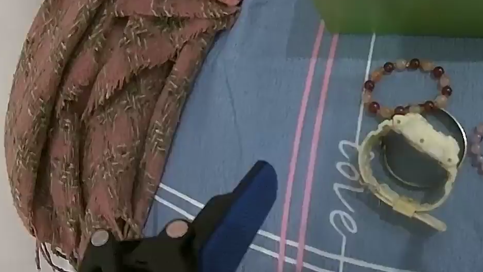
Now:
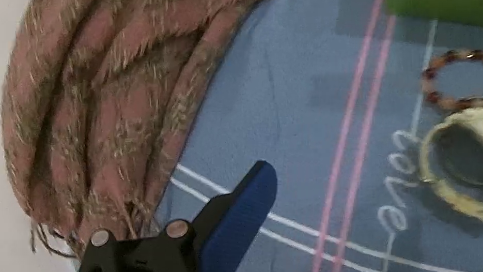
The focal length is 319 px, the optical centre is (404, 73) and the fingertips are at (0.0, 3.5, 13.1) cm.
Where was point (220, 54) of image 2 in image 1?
[188, 82]
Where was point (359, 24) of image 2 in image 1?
[307, 46]
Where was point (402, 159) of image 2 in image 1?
[348, 167]
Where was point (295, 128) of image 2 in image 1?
[255, 145]
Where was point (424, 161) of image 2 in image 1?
[364, 167]
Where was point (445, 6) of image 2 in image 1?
[382, 21]
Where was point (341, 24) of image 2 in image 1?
[290, 47]
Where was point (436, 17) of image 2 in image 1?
[375, 32]
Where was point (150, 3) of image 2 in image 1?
[125, 41]
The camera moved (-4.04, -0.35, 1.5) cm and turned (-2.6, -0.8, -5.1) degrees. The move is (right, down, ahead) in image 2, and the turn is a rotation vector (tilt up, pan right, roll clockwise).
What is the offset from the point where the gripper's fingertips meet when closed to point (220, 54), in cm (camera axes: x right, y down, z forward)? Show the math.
Match in image 1: (188, 82)
Lens distortion: too large to triangulate
Depth by eye ≈ 21.9 cm
Right of the camera ≈ -14.4 cm
Down from the camera ≈ -1.5 cm
From the fingertips = (right, down, depth) − fingertips = (-14.4, -1.5, 21.9) − (0.0, 3.5, 13.1) = (-14.4, -5.0, 8.8) cm
Between the fingers? no
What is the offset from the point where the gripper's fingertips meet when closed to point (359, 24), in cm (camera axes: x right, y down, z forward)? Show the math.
Match in image 1: (307, 46)
Lens distortion: too large to triangulate
Depth by eye ≈ 23.7 cm
Right of the camera = (x − centre x) × depth / focal length = (359 − 404) × 23.7 / 319 = -3.3 cm
Down from the camera = (y − centre y) × depth / focal length = (24 − 73) × 23.7 / 319 = -3.6 cm
From the fingertips = (right, down, depth) − fingertips = (-3.3, -3.6, 23.7) − (0.0, 3.5, 13.1) = (-3.3, -7.1, 10.6) cm
Between the fingers? no
